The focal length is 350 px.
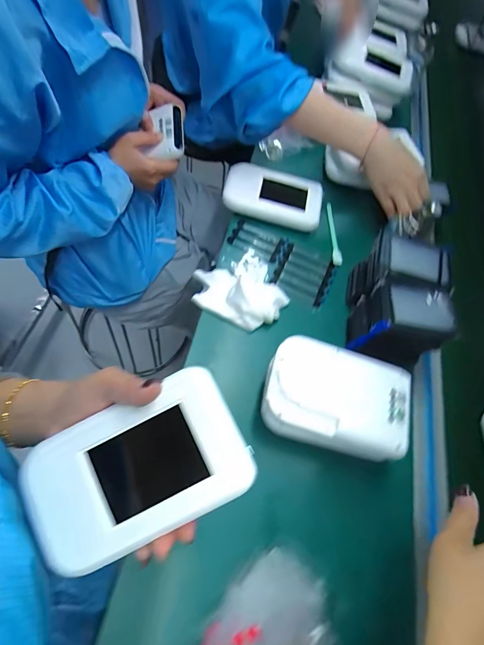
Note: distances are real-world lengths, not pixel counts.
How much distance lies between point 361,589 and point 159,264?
0.600 m

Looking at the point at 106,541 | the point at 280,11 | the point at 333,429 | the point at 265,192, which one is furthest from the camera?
the point at 280,11

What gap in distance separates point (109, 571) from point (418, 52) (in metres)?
1.037

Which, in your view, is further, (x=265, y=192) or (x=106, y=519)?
(x=265, y=192)

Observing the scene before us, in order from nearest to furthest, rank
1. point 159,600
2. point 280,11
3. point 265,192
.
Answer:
point 159,600
point 265,192
point 280,11

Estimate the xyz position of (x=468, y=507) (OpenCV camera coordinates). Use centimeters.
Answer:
(19.4, 15.9, 30.3)

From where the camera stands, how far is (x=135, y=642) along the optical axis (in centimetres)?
39.4

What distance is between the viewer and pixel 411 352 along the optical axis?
45.0cm

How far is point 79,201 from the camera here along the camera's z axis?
508 millimetres

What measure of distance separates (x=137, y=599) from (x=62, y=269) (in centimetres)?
52.1

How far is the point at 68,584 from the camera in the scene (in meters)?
0.375

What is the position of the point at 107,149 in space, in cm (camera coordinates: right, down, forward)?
(-20.5, -26.5, 53.8)

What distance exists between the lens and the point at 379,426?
1.171 feet

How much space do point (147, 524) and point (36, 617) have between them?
91 mm

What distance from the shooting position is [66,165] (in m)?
0.521

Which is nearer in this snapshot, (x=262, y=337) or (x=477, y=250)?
(x=262, y=337)

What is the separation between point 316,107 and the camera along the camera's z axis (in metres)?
0.476

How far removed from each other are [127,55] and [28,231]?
0.852 feet

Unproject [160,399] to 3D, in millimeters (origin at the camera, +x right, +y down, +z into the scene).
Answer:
(-57, 54, 247)

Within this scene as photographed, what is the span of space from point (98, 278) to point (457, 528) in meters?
0.639

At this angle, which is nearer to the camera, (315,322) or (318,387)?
(318,387)

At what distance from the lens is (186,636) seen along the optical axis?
1.308 ft

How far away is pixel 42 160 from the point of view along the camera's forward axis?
1.603ft
